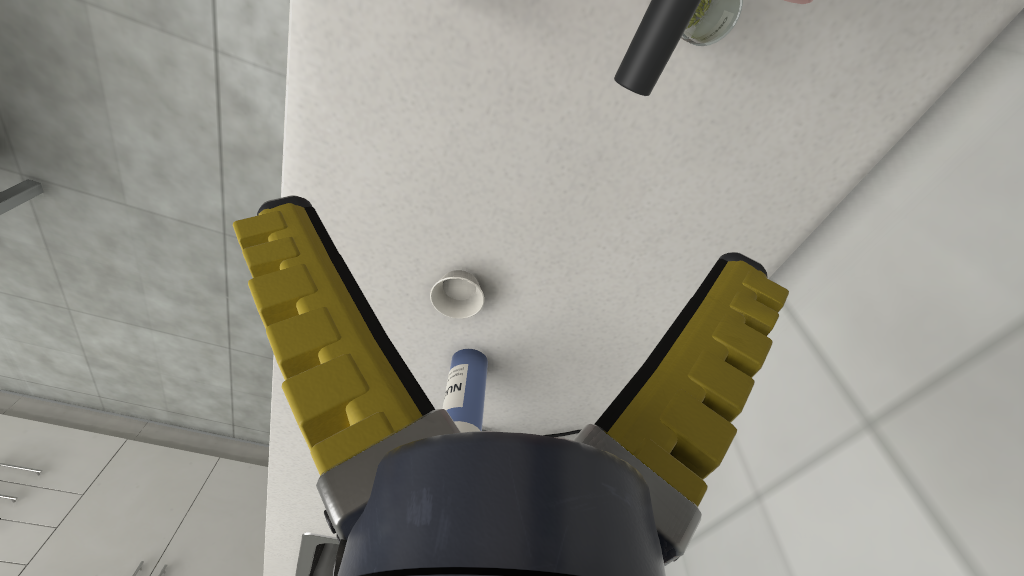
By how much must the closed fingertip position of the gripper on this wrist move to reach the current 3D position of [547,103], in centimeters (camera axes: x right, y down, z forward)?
(3.5, -18.2, 32.7)

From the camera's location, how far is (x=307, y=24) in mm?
411

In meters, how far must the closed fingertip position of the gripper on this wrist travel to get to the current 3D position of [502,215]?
0.417

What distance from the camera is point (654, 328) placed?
64.2 cm

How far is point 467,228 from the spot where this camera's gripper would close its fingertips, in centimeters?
43.1

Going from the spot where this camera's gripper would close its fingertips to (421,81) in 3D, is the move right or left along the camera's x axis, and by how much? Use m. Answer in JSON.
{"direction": "left", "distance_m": 0.092}

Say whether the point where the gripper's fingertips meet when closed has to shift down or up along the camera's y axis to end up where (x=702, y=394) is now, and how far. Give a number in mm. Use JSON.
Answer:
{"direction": "down", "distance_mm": 28}

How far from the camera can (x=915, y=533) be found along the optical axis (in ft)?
1.155

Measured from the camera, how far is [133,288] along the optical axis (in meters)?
1.817

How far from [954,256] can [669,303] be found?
0.287m

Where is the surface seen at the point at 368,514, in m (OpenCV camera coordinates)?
(-0.020, 0.032, 0.061)

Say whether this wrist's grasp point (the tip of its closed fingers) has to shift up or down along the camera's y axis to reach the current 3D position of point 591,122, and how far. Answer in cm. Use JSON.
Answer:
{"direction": "up", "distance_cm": 16.7}

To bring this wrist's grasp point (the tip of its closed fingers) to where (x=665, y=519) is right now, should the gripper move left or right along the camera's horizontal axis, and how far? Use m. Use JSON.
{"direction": "right", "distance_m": 0.022}

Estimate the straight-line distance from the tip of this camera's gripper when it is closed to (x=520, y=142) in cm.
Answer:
38.4

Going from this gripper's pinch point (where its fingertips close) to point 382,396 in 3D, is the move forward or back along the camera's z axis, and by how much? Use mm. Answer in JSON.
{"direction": "back", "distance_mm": 45}

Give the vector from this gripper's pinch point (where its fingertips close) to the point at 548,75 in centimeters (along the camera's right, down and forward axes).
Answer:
(3.4, -20.3, 31.1)

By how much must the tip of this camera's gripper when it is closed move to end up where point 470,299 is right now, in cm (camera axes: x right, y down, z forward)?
(-5.9, 2.3, 48.5)

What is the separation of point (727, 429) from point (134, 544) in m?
2.795

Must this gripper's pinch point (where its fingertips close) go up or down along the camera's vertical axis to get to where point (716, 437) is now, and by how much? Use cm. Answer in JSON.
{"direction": "down", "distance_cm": 3.4}

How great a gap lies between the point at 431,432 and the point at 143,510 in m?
2.826
